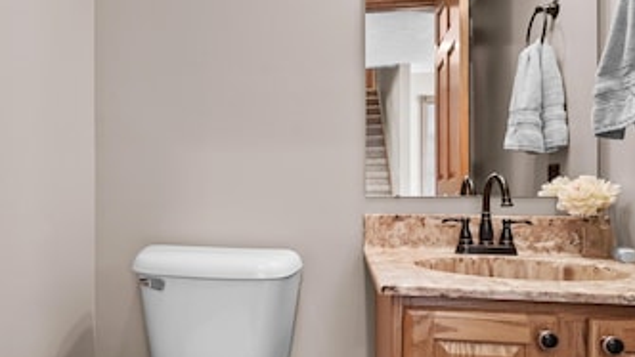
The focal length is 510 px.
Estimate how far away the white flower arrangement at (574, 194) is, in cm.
136.2
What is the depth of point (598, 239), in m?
1.439
